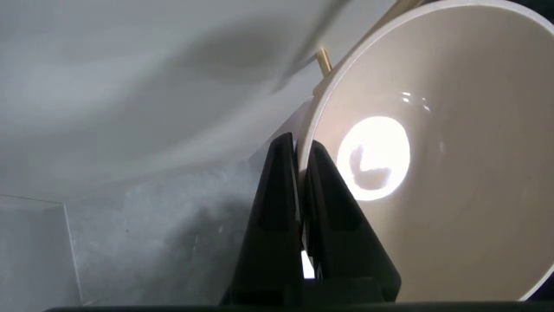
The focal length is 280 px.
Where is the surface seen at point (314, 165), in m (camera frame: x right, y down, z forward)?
(0.014, 0.002, 0.105)

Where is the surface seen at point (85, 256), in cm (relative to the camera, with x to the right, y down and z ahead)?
(-42.8, 21.6, 62.4)

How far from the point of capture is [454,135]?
0.599ft

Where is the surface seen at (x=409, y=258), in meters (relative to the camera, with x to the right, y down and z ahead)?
(0.083, 0.062, 0.176)

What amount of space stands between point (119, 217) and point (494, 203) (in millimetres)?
709

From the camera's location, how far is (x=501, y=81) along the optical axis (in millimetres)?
157

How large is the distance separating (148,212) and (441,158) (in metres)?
0.663

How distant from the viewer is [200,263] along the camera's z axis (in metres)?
0.706

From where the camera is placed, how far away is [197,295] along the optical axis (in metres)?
0.692

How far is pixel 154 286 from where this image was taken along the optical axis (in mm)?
663

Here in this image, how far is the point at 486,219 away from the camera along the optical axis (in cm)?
17.4

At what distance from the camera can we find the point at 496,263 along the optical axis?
162 mm

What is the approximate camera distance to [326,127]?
6.21 inches

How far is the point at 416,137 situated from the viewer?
0.186 meters

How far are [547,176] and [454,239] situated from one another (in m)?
0.060

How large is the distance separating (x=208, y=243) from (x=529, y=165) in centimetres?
67.7

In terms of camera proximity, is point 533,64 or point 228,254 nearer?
point 533,64

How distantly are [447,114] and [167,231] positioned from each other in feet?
2.195

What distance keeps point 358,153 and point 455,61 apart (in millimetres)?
73

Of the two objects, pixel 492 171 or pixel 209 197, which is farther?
pixel 209 197

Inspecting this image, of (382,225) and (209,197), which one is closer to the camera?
(382,225)
